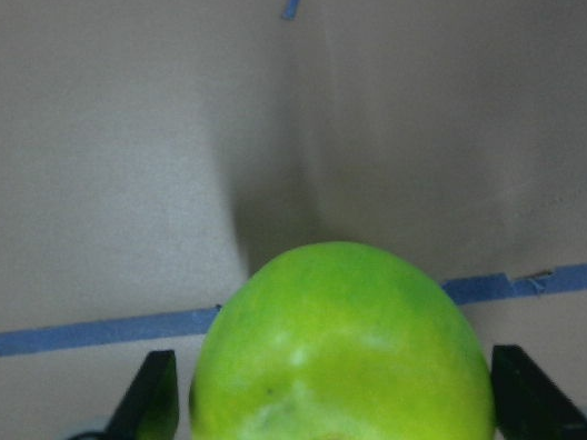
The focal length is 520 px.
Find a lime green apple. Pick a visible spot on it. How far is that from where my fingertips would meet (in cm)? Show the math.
Where the fingertips would meet: at (330, 359), depth ≈ 16.0 cm
Lime green apple: at (338, 345), depth ≈ 13.3 cm
Ahead = object depth − fingertip depth = 13.3 − 16.0 = -2.7 cm
Right of the fingertips ≈ 0.0 cm
Down from the fingertips ≈ -1.3 cm
Straight-line distance = √(ahead² + right² + down²) = √((-2.7)² + 0.0² + (-1.3)²) = 3.0 cm
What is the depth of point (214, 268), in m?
0.182
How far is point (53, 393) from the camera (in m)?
0.200
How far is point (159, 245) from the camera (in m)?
0.181
